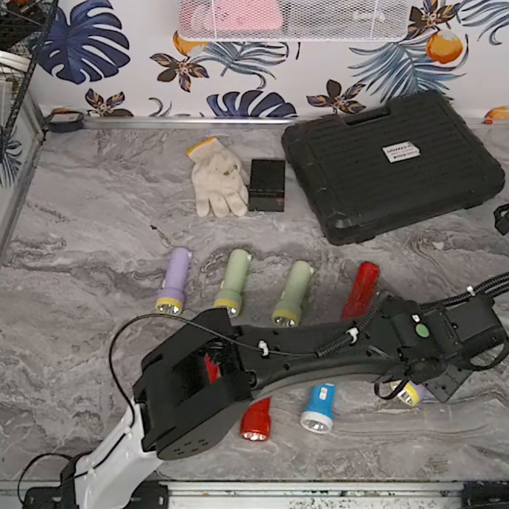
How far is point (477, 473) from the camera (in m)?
0.802
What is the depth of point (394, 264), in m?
1.020
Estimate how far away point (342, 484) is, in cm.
78.8
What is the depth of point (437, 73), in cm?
118.2
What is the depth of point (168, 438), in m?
0.492
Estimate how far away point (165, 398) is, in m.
0.510
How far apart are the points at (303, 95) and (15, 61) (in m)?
0.603
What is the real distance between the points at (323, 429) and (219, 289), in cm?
28.6
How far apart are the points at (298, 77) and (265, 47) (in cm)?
10.4
